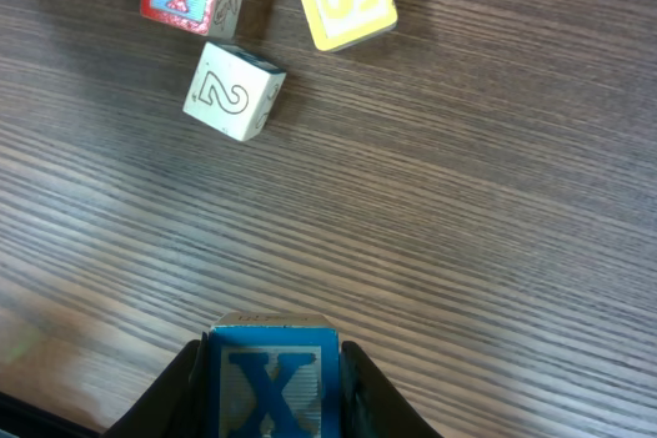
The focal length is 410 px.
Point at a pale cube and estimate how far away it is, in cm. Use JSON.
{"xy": [237, 81], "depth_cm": 15.9}
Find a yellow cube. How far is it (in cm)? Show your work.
Position in the image: (351, 14)
Opposite edges: (307, 19), (396, 19)
Span in the image = 396 − 307 = 89 px
Real span ≈ 3.1 cm
Depth = focal length × real span ÷ span in the image = 410 × 3.1 ÷ 89 = 14.3 cm
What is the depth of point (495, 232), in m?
0.184
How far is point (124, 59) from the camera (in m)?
0.199
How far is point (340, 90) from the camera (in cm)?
17.9
